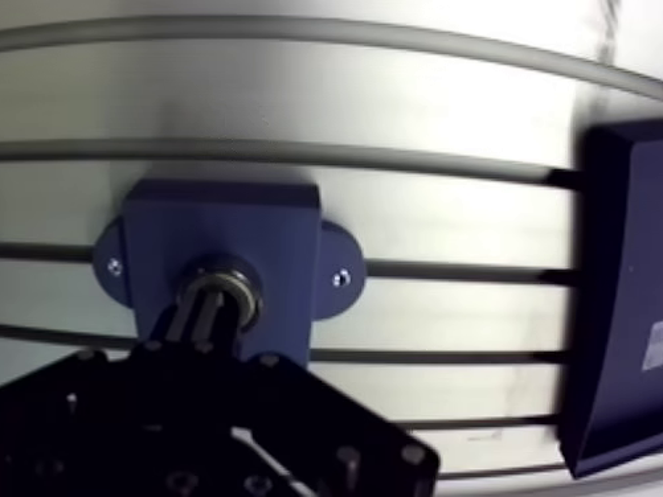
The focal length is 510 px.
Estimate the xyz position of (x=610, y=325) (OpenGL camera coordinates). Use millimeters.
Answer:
(132, -35, -211)

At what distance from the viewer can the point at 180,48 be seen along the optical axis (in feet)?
0.58

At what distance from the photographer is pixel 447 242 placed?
22.0 cm

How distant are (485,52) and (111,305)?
202mm

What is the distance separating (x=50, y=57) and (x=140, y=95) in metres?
0.04

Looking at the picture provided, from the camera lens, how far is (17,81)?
0.17 metres

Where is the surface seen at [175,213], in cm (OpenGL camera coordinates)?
(-5.7, 1.3, -18.0)

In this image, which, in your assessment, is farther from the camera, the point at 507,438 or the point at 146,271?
the point at 507,438

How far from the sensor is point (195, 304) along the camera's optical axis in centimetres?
16.4

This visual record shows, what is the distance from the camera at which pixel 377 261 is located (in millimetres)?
230

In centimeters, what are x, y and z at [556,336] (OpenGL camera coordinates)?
(12.1, -4.6, -25.0)

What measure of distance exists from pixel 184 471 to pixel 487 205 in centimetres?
17.1

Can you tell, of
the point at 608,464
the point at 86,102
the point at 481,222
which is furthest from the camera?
the point at 608,464

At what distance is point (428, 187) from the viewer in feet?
0.68

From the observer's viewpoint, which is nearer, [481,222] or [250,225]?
[250,225]

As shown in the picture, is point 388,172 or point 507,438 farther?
point 507,438

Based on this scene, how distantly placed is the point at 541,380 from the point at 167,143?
0.755 feet

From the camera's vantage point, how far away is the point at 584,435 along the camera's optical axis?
24.6cm

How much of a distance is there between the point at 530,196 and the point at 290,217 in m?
0.11

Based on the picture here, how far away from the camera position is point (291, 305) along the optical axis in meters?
0.20

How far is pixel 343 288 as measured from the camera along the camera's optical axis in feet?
0.70

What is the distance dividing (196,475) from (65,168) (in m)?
0.16

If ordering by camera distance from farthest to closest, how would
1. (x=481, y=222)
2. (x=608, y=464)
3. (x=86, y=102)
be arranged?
(x=608, y=464) > (x=481, y=222) > (x=86, y=102)
